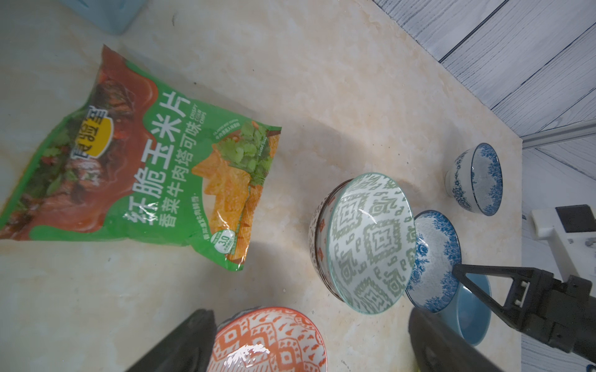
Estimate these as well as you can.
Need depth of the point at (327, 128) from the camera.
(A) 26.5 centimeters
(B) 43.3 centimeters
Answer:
(A)
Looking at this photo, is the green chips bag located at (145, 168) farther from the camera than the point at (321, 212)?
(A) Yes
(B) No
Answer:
(B)
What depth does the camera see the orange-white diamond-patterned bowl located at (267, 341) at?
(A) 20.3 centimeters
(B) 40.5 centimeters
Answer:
(A)
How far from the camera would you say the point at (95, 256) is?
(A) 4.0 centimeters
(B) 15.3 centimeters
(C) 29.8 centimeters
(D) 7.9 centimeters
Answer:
(B)
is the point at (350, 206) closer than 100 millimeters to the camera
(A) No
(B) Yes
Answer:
(A)
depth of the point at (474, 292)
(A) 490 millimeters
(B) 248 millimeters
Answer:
(B)
